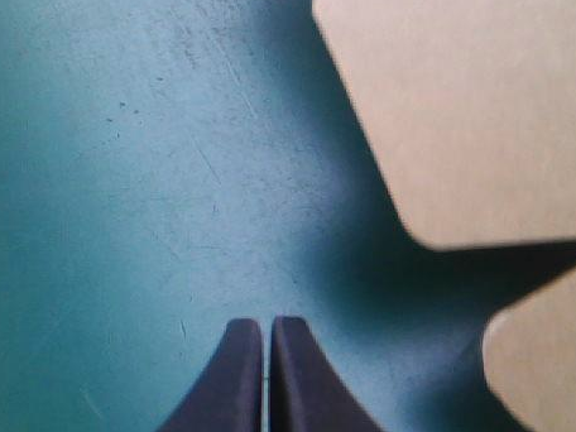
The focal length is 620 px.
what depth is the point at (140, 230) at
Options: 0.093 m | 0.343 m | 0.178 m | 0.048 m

0.343 m

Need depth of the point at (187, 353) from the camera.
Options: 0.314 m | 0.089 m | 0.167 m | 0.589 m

0.314 m

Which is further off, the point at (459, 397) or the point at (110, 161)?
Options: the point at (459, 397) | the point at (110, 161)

the point at (110, 161)

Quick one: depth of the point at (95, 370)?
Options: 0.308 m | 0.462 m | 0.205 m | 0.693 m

0.308 m

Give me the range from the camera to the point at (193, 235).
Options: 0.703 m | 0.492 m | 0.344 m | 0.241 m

0.344 m

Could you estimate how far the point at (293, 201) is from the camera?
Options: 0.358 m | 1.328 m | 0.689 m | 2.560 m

0.358 m

